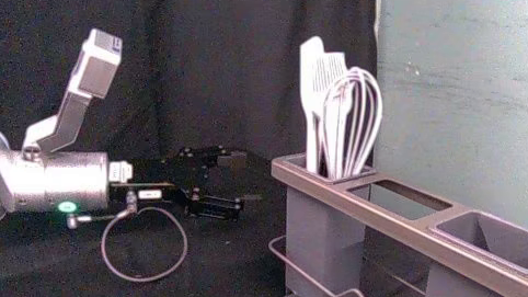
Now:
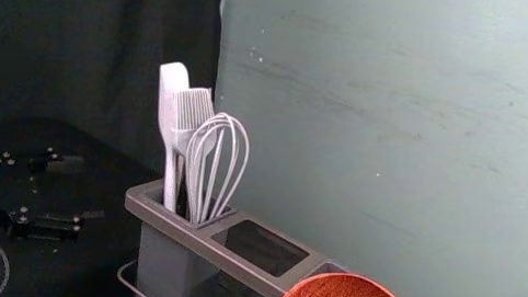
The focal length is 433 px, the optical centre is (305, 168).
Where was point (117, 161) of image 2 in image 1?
hidden
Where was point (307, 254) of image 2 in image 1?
[450, 206]
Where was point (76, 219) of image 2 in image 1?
[237, 200]
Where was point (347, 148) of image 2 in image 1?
[521, 151]
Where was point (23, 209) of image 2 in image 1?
[196, 189]
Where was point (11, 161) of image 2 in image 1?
[190, 154]
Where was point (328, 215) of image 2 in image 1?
hidden
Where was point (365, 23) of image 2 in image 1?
out of view
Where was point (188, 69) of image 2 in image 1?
hidden
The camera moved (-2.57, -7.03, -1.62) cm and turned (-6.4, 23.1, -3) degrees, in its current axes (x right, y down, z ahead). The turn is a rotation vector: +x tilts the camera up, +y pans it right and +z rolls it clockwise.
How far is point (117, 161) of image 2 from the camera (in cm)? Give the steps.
Match in image 1: hidden, so can't triangulate
Depth by eye: about 73.8 cm
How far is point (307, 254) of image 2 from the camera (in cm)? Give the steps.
Match in image 1: (450, 206)
Lens distortion: small
Corrected for the turn = (450, 206) rotated by (6.4, -23.1, 3) degrees = (269, 159)
Disparity in y = 159 - 254 = -95 px
Pixels from centre = 159 - 168 = -9 px
Depth = (focal length * move down - pixels from centre * move ahead) / disparity = (433 * (-7.03) - (-9) * (-1.62)) / (-95) = (-3043.99 - 14.58) / (-95) = -3058.57 / (-95) = 32.2 cm
